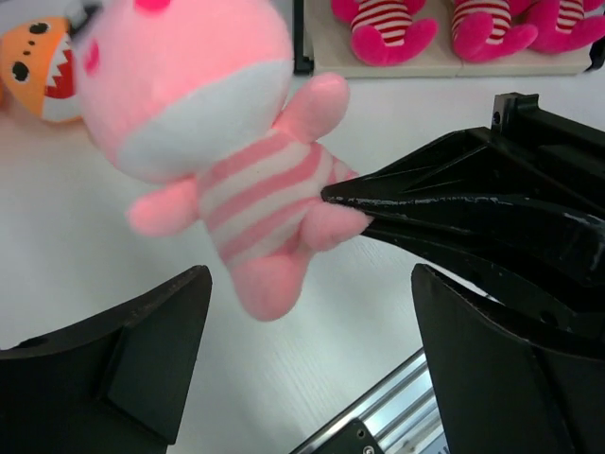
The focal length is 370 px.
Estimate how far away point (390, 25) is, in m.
0.48
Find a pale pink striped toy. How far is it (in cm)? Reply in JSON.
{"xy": [221, 160], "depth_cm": 17.6}
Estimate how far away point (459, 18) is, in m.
0.52
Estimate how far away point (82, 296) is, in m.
0.43
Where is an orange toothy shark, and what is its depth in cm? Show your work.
Position in the image: (36, 66)
Edge pixels: (30, 22), (43, 119)
Span in the image = √((43 - 30)² + (119 - 22)²) = 98 px
Physical span ≈ 10.4 cm
Distance from the camera = focal length × physical span / span in the image = 370 × 10.4 / 98 = 39.3 cm
